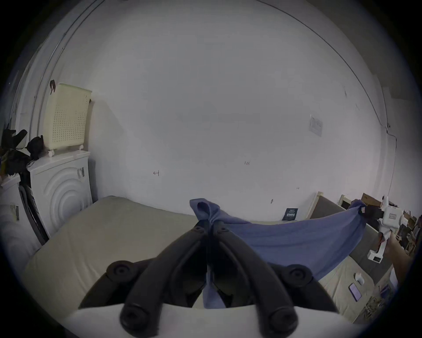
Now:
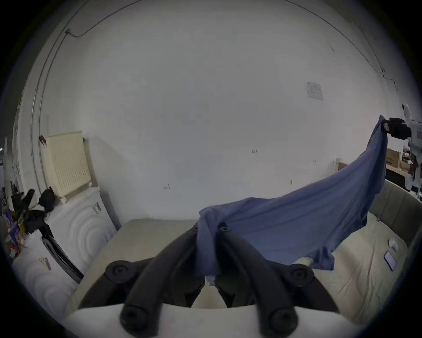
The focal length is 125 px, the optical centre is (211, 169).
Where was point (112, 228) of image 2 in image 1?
[89, 198]
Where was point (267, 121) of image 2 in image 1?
[264, 141]
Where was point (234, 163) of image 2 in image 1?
[224, 168]
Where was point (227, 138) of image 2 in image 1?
[225, 144]
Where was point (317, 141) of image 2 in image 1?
[304, 171]
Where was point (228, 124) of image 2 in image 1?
[229, 132]
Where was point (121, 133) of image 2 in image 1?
[130, 109]
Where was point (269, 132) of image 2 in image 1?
[263, 151]
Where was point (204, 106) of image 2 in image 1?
[214, 110]
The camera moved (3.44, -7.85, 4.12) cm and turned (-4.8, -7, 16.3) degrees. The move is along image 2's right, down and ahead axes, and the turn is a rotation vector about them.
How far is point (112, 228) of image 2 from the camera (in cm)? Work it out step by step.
Match in image 1: (89, 198)
Lens distortion: too large to triangulate
Depth ≈ 78.8 cm
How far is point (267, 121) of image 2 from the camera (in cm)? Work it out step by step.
Match in image 1: (264, 141)
Lens distortion: too large to triangulate
Depth ≈ 75.7 cm
